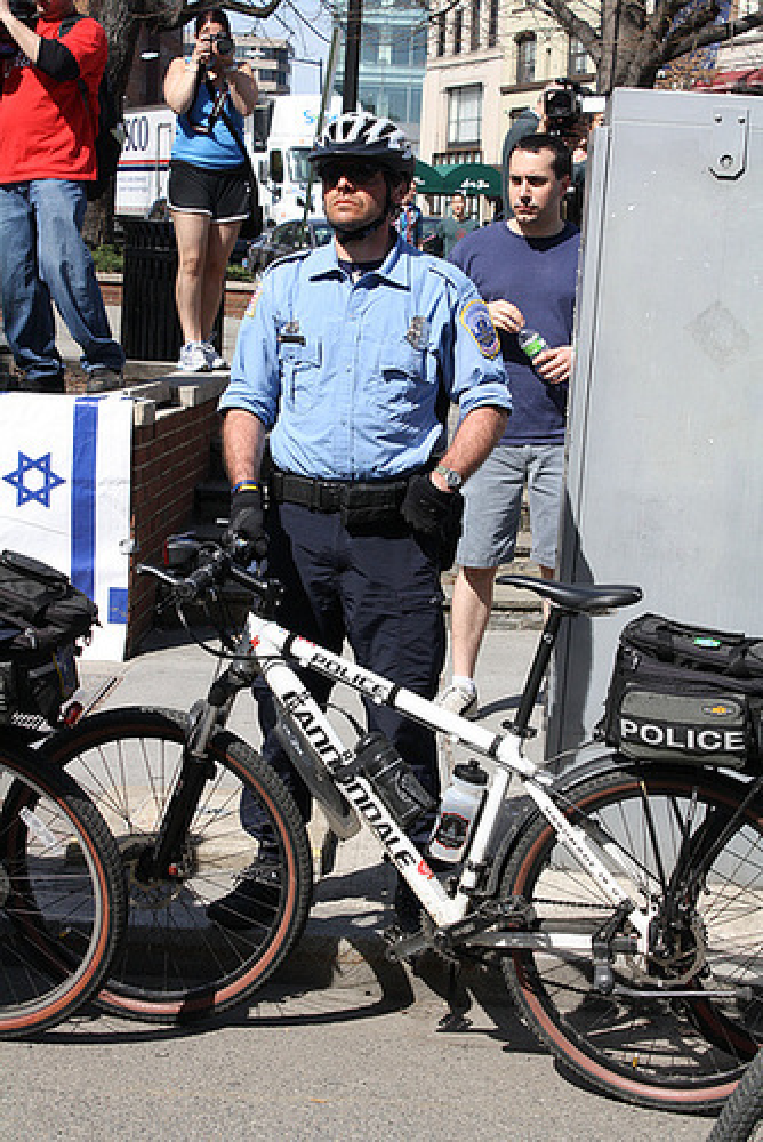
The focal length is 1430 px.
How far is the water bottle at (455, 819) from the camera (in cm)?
357.2
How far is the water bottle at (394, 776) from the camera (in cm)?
360.4
